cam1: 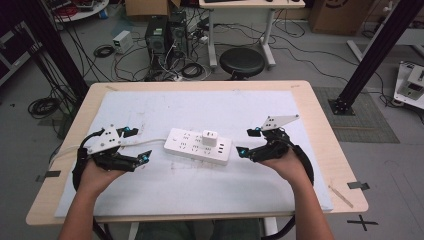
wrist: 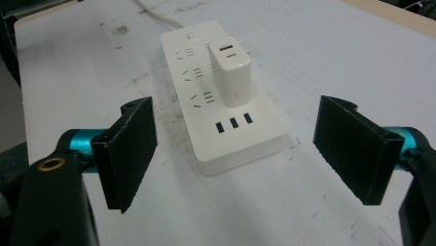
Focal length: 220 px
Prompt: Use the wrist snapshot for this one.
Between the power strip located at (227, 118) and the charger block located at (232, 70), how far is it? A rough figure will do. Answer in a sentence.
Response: Measured in 3D, the distance from the charger block located at (232, 70) to the power strip located at (227, 118) is 2 inches.

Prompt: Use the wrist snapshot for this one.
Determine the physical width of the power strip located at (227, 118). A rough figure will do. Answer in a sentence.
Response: The estimated width of the power strip located at (227, 118) is 3 inches.

